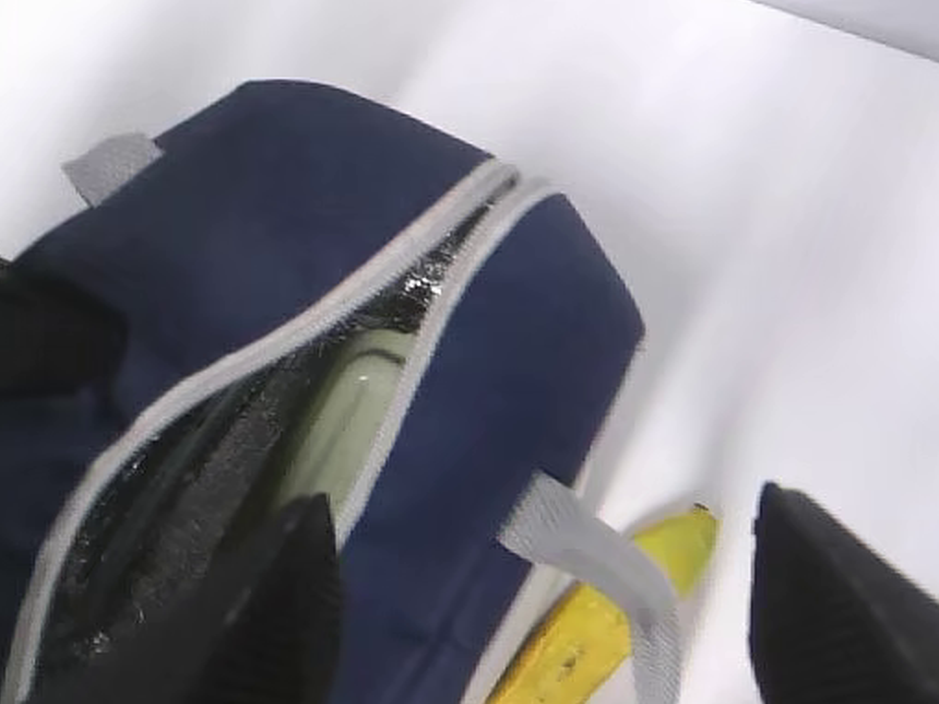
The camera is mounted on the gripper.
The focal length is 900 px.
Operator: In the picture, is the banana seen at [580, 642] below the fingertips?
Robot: Yes
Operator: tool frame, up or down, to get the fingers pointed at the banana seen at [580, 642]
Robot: Down
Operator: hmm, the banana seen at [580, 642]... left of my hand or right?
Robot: Right
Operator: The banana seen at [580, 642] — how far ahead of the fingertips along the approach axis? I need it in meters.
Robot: 0.196 meters
